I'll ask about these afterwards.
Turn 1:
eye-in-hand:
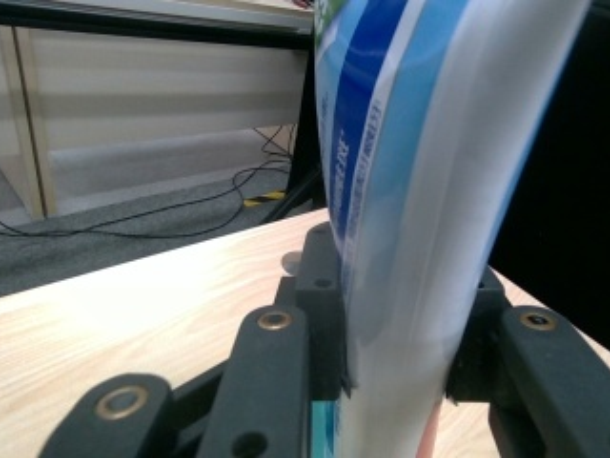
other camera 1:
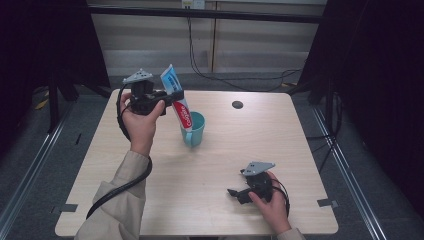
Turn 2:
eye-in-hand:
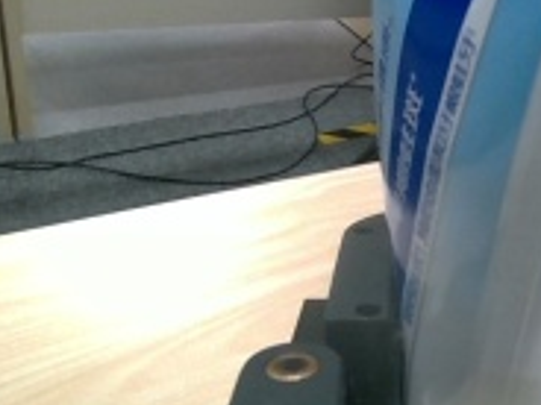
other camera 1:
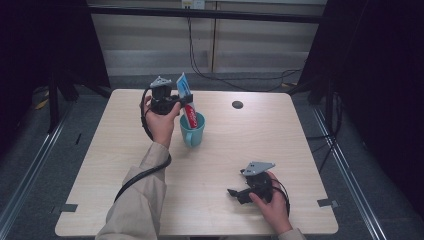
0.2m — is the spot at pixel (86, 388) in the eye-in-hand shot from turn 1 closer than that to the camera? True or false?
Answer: False
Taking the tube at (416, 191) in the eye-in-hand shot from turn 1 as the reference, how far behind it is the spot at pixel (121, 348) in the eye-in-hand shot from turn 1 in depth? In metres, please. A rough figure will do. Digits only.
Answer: 0.30
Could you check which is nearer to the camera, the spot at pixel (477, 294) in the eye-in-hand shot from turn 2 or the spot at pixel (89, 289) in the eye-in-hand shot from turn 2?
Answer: spot at pixel (477, 294) in the eye-in-hand shot from turn 2
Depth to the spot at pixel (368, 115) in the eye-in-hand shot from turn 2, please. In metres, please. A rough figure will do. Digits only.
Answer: 1.92
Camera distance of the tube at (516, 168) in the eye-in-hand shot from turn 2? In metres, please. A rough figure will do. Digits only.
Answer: 0.06
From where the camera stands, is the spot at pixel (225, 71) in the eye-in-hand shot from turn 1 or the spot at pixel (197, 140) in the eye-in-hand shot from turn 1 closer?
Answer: spot at pixel (225, 71) in the eye-in-hand shot from turn 1
